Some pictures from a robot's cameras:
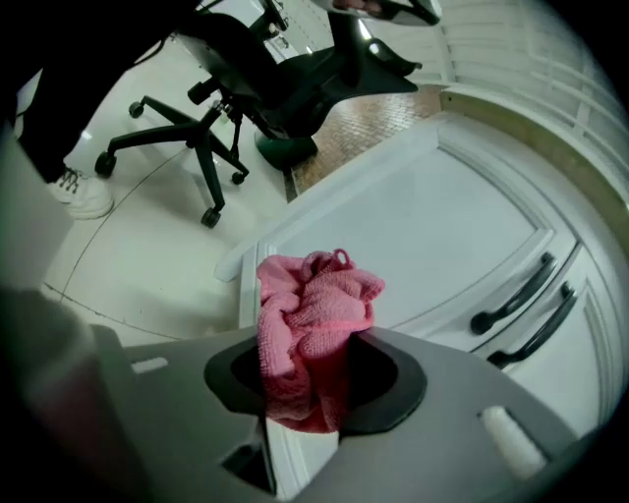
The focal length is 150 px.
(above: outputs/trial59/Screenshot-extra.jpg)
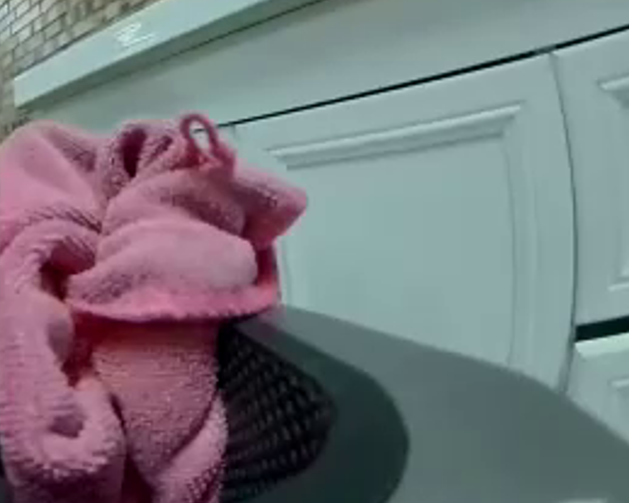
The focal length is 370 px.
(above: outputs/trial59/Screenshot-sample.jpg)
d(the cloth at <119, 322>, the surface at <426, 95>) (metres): 0.310
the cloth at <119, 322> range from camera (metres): 0.083
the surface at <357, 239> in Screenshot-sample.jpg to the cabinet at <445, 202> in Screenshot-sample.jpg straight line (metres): 0.085
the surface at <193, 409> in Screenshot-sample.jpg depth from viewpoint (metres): 0.096
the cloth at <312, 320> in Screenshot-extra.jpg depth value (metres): 0.078
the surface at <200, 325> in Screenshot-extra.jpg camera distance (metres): 0.286
